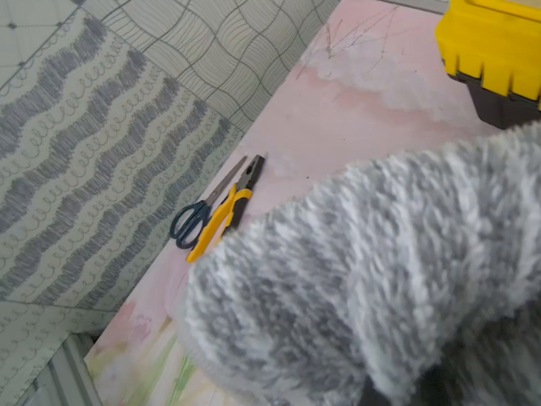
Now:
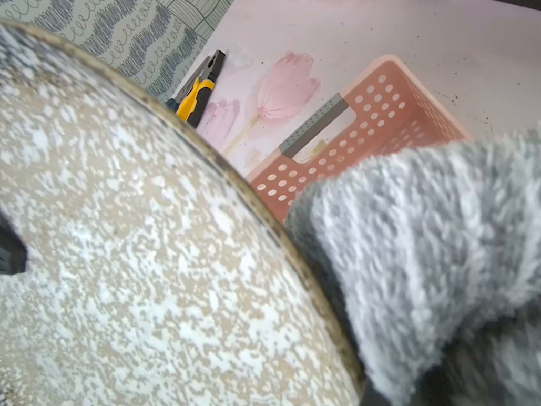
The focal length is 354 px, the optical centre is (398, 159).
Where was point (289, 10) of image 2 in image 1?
[338, 121]
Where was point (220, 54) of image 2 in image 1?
[259, 160]
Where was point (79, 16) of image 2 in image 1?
[114, 119]
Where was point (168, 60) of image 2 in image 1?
[199, 151]
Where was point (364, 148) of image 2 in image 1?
hidden
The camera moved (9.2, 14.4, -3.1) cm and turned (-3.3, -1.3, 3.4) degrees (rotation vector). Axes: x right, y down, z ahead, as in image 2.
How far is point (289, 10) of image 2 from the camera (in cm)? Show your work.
Match in image 1: (338, 121)
Lens distortion: small, but non-square pixels can throw off triangulation
Estimated depth: about 57.3 cm
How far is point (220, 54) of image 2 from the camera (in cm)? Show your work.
Match in image 1: (259, 160)
Lens distortion: small, but non-square pixels can throw off triangulation
Estimated depth: about 58.9 cm
